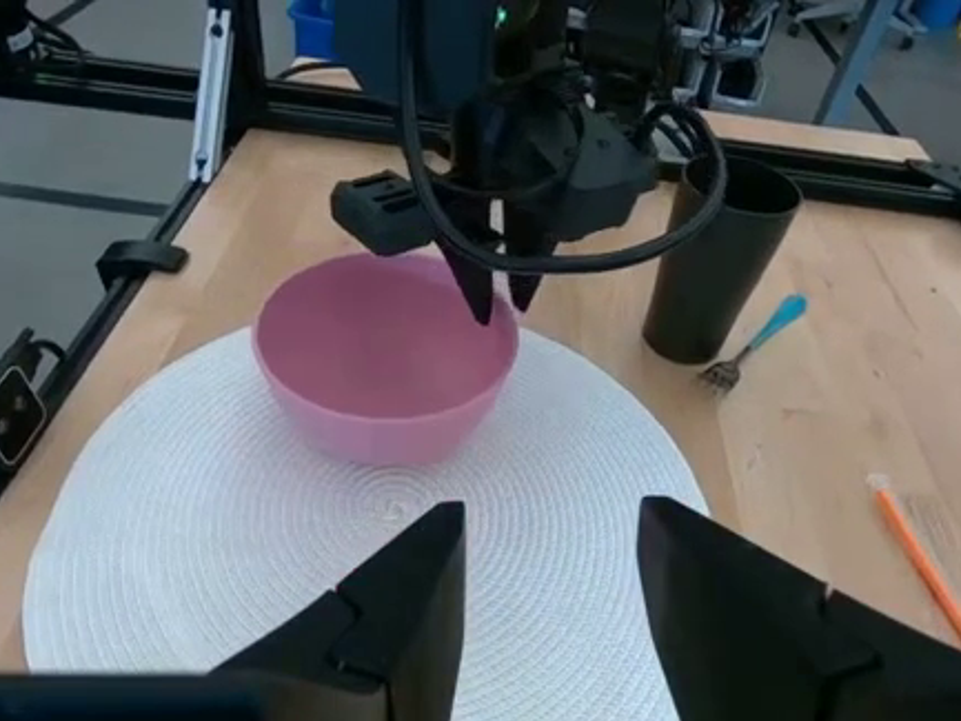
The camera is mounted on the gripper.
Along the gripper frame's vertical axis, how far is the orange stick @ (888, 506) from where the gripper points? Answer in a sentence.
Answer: Move the gripper 15.9 centimetres down.
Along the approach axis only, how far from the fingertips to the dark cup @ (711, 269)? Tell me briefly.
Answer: 36.5 centimetres from the fingertips.
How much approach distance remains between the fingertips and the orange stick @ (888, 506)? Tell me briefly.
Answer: 29.3 centimetres more.
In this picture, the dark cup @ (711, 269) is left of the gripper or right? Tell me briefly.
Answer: My answer: right.
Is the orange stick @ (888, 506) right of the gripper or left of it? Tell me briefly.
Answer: Looks like right.
